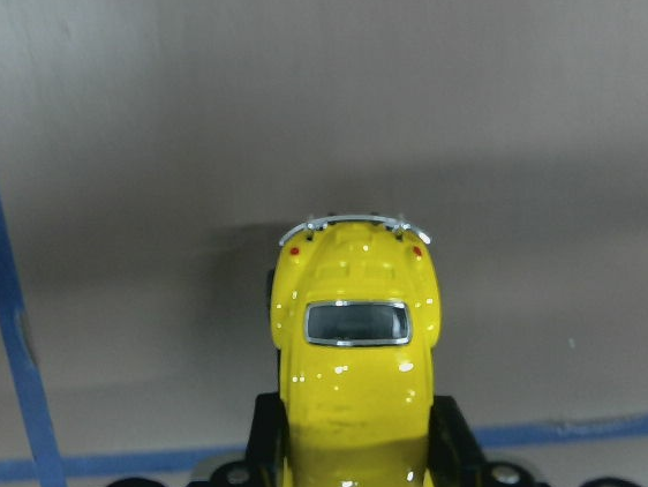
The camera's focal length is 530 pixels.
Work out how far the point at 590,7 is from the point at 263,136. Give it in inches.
4.1 inches.
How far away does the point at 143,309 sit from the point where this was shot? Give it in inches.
7.2 inches.
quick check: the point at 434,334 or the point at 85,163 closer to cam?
The point at 434,334.
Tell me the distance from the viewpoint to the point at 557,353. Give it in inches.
7.8 inches.
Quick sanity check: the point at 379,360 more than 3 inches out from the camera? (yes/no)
Yes.
